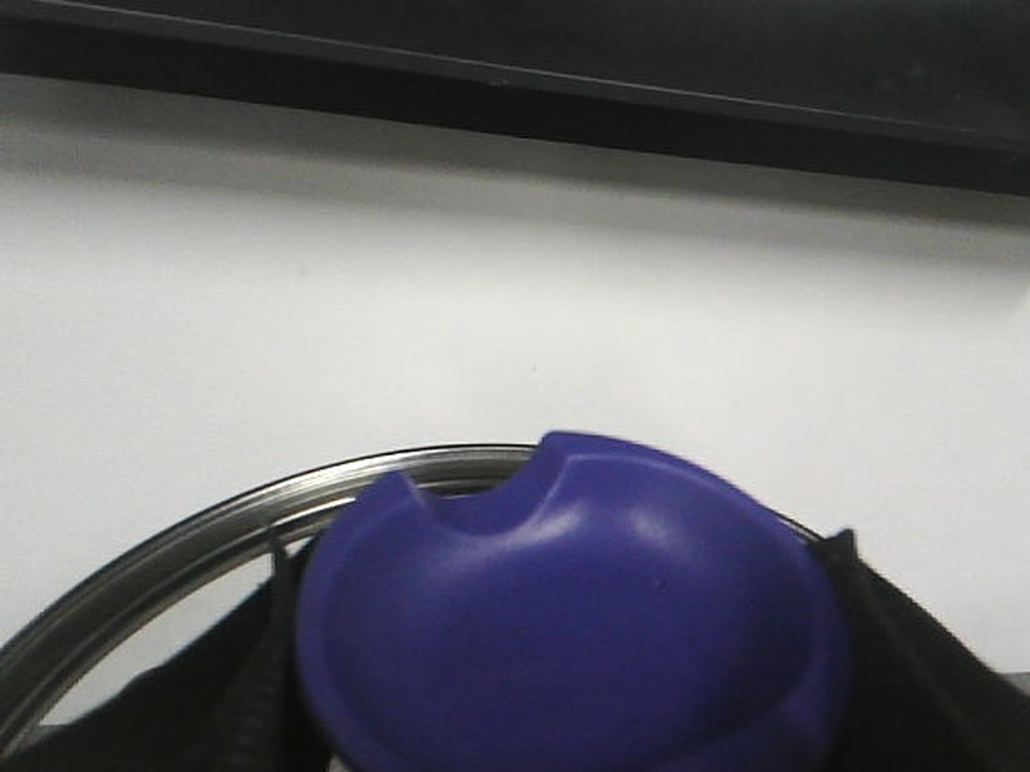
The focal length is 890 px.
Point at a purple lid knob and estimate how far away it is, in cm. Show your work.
Position in the image: (595, 634)
Opposite edges: (297, 624), (841, 624)
Size in the image = 841 − 297 = 544 px
Actual size ≈ 5.8 cm
Depth = focal length × actual size / size in the image = 890 × 5.8 / 544 = 9.5 cm
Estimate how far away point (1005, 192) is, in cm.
37.2
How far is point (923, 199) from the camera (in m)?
0.433
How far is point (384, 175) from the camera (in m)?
0.362
